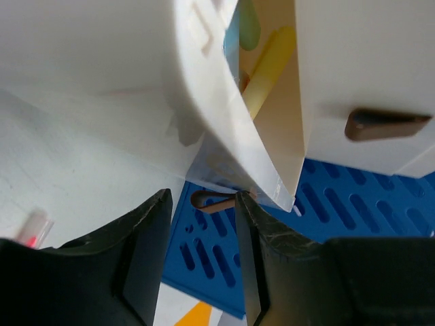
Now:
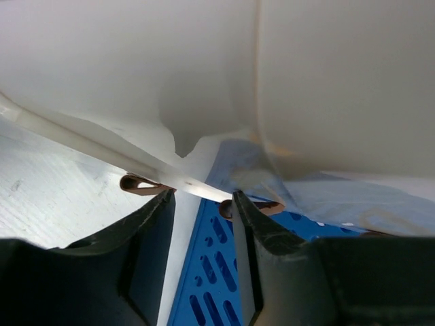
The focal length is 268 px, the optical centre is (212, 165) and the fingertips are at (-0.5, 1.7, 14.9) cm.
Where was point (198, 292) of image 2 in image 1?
[188, 238]
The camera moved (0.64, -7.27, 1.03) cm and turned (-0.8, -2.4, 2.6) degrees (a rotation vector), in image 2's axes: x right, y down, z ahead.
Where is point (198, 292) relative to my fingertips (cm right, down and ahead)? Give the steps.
Match in image 1: (188, 238)
Lens distortion: small
Without the rotation = (188, 238) rotated by (0.8, 2.4, -2.6) degrees = (203, 235)
Parallax in y = 235 - 292 = -57 px
Pixels from centre = 235 - 165 = 70 px
Depth = (focal length * move down - pixels from centre * move ahead) / parallax = (268 * (-7.27) - 70 * 1.03) / (-57) = (-1948.36 - 72.1) / (-57) = -2020.46 / (-57) = 35.4 cm
Right of the camera = (x - centre x) * depth / focal length = (198 - 212) * 35.4 / 268 = -1.8 cm
Down from the camera = (y - centre y) * depth / focal length = (292 - 165) * 35.4 / 268 = 16.8 cm
From the fingertips = (right, down, depth) - fingertips = (-1.8, 16.8, 35.4) - (-0.5, 1.7, 14.9) = (-1.3, 15.1, 20.5) cm
Between the fingers? no
